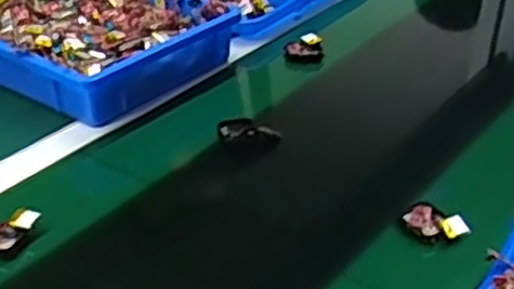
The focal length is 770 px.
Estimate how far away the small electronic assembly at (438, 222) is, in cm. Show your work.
Opposite edges: (406, 211), (468, 235)
Physical size ≈ 5.6 cm
Size in pixels = √((468 - 406)² + (235 - 211)²) = 66 px
Depth = focal length · physical size / size in pixels = 770 · 5.6 / 66 = 65.3 cm
